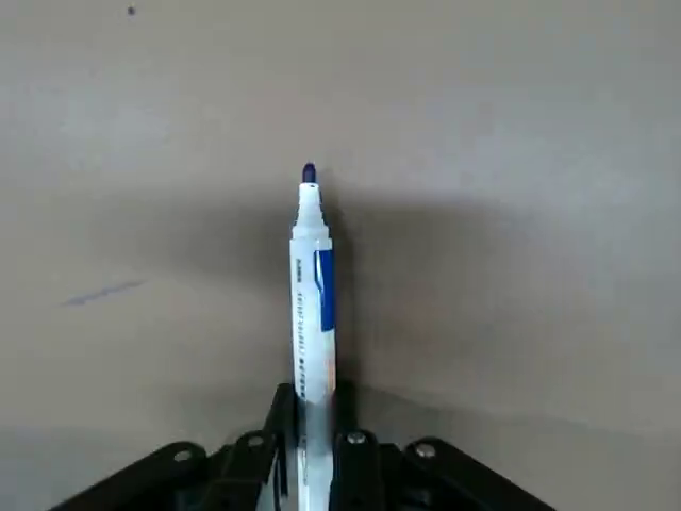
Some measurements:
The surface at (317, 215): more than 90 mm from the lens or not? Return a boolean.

true

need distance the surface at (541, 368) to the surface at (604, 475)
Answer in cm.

about 4.2 cm

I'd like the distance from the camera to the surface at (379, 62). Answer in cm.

about 14.0 cm

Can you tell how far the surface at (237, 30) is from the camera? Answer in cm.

about 14.9 cm

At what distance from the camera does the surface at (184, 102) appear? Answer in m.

about 0.157 m

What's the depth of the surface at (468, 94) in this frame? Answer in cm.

about 13.5 cm

